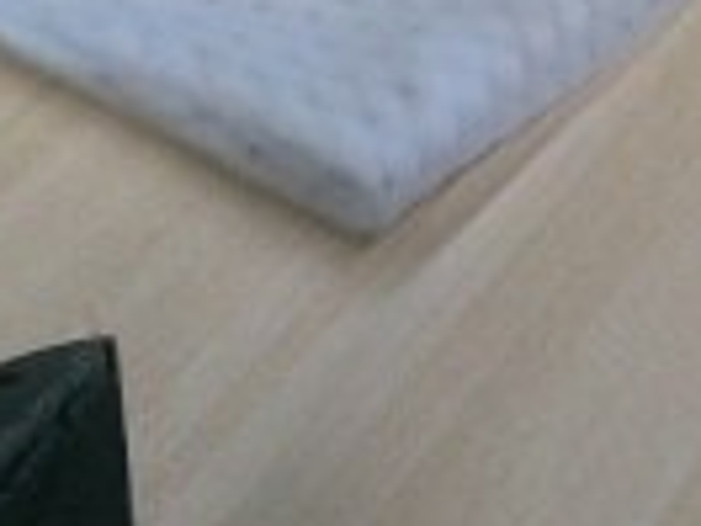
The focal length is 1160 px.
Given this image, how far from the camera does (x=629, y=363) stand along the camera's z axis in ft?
0.414

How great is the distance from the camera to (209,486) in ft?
0.393

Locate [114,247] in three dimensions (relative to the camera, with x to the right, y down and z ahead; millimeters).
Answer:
(-26, -2, 134)

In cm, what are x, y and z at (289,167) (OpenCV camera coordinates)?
(-0.7, -1.1, 14.0)

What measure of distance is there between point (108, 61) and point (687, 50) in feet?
0.241

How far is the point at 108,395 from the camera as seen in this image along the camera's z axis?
0.089 m

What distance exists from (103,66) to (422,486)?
6.6 cm

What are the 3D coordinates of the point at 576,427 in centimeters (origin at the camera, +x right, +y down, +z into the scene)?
(2.5, 1.8, 12.3)

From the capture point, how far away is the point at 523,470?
0.394ft

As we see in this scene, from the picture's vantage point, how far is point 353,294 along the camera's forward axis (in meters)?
0.131

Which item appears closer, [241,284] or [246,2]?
[241,284]

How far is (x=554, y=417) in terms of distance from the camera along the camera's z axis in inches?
4.85

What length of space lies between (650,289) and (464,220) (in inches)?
0.91

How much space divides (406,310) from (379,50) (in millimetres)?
38

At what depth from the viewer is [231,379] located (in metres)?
0.126

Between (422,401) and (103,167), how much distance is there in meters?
0.047

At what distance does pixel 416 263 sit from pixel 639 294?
0.026 metres

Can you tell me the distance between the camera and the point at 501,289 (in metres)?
0.131

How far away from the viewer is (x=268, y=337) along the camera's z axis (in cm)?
12.8
